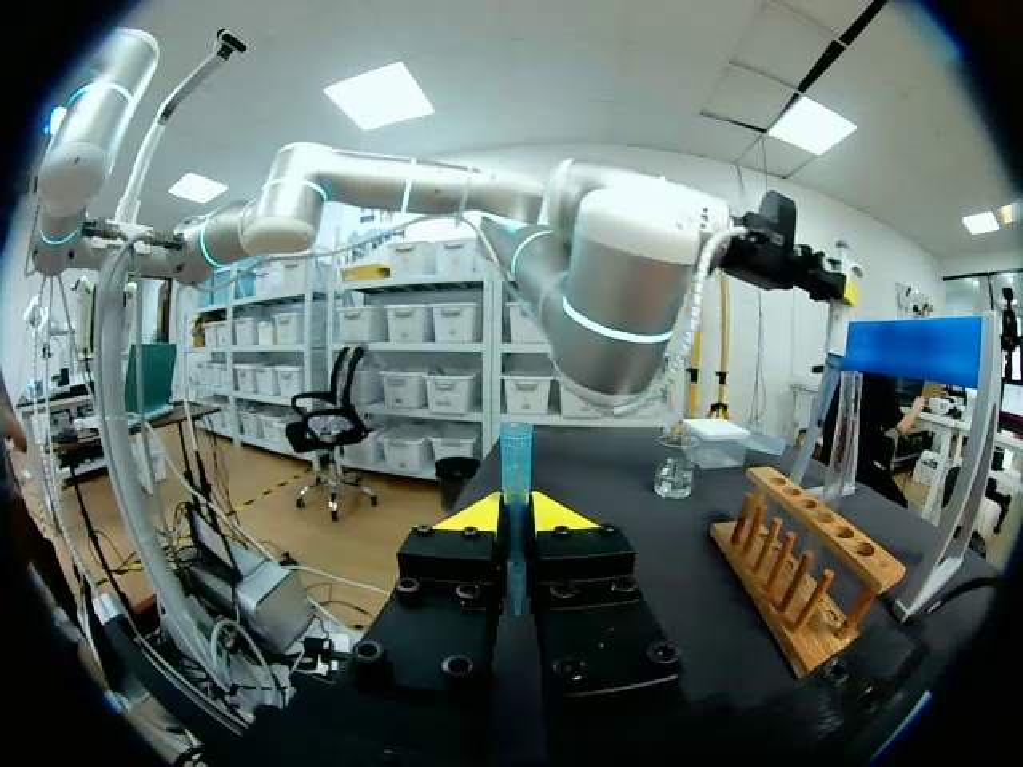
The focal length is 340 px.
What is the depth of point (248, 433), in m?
2.354
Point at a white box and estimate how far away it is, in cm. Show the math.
Location: (456, 320)
Edges: (433, 321), (478, 321)
Apparent size = 478 - 433 = 45 px
Real size: about 27.9 cm
Depth = focal length * real size / apparent size = 340 * 27.9 / 45 = 210.8 cm
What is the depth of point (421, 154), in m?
2.436
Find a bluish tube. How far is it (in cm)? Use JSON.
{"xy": [517, 464], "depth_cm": 11.2}
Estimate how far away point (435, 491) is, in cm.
207.3
